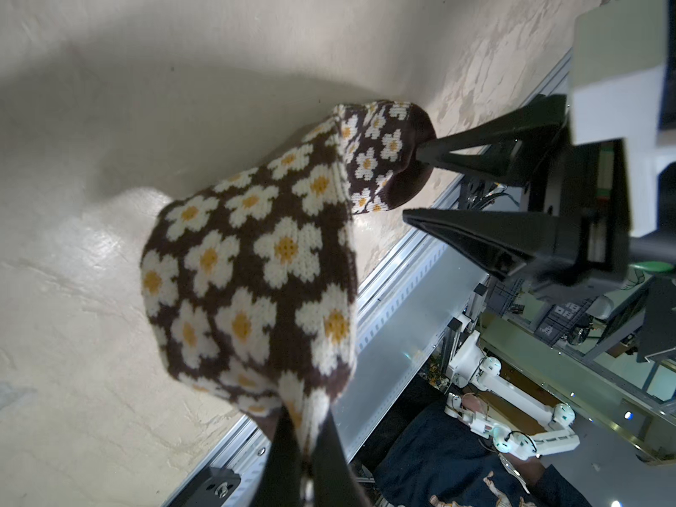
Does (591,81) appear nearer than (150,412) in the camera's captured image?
Yes

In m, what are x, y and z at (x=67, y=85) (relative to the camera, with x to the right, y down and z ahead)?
(-0.083, -0.048, 0.079)

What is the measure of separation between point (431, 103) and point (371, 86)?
0.074 metres

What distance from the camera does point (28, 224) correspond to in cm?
8.8

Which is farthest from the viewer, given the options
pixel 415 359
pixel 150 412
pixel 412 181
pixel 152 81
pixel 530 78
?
pixel 415 359

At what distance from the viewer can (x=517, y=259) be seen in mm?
176

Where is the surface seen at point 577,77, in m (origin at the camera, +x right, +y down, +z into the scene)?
(0.105, -0.073, 0.132)

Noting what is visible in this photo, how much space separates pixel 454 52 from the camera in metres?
0.210

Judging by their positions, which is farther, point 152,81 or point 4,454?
point 4,454

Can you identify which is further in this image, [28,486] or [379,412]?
[379,412]

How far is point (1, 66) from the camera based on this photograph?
0.069 metres

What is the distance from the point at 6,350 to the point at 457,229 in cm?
22.4

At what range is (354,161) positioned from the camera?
0.187 metres

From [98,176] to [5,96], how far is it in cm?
2.9

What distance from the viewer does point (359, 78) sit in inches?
6.25

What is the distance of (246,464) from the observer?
0.285 metres

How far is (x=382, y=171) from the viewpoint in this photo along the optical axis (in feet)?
0.681

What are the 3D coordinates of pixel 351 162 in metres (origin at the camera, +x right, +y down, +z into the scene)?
(0.008, -0.056, 0.186)

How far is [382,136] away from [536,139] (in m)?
0.093

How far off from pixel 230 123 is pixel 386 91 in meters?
0.105

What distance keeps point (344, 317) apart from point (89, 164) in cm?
10.0

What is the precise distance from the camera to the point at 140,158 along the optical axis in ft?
0.334

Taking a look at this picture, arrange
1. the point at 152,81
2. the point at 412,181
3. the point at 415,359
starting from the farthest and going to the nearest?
the point at 415,359, the point at 412,181, the point at 152,81
